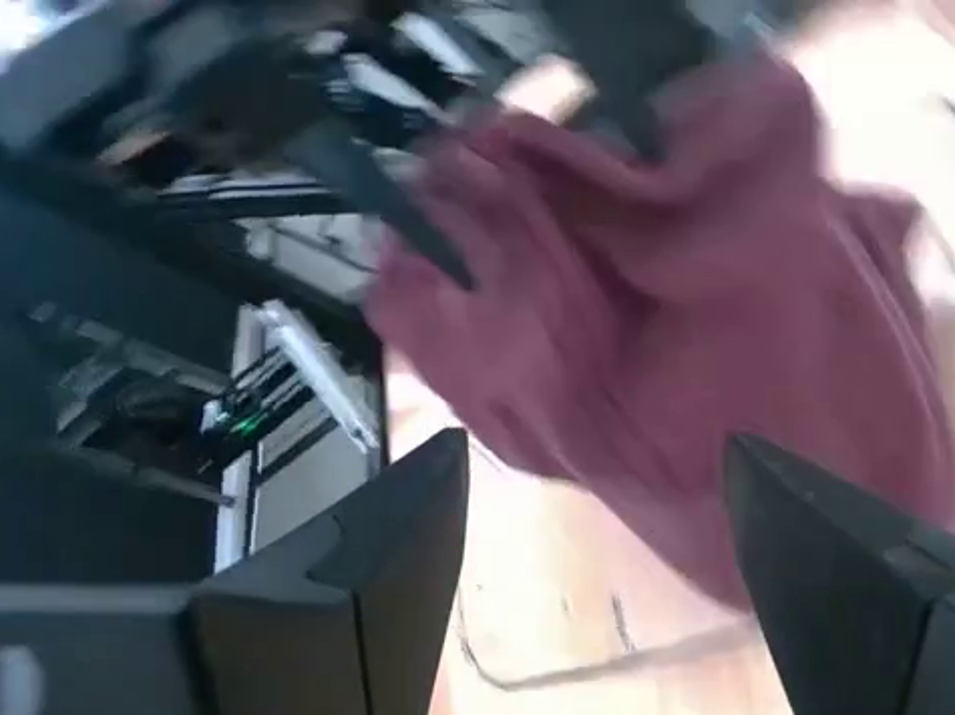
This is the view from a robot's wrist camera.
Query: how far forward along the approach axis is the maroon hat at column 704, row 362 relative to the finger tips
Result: 4.1 inches
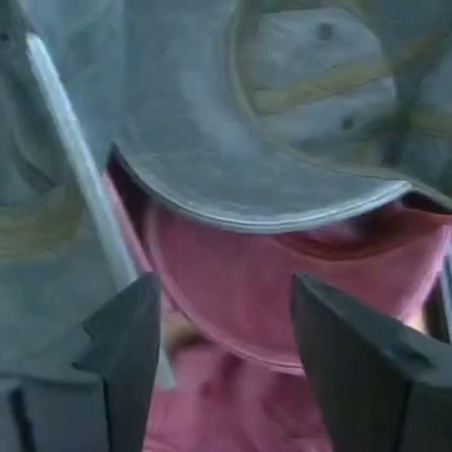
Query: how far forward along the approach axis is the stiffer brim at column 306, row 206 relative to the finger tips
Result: 4.1 inches
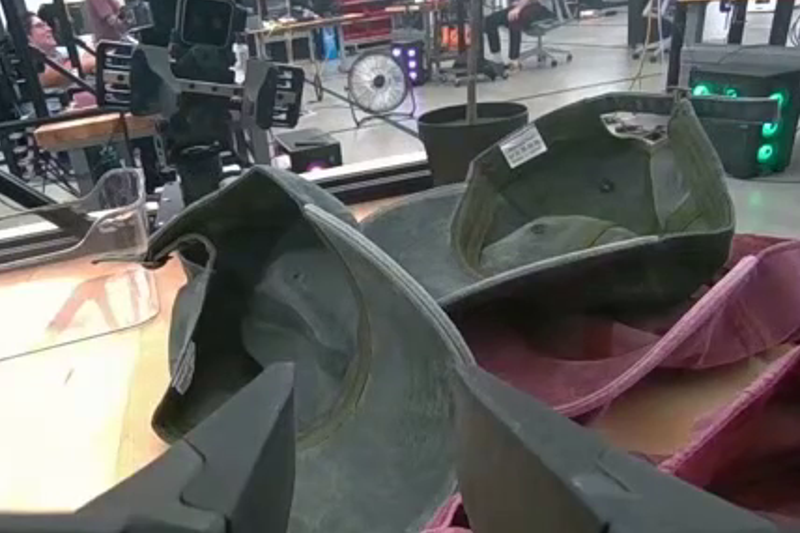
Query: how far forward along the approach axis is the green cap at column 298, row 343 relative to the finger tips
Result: 10.5 inches
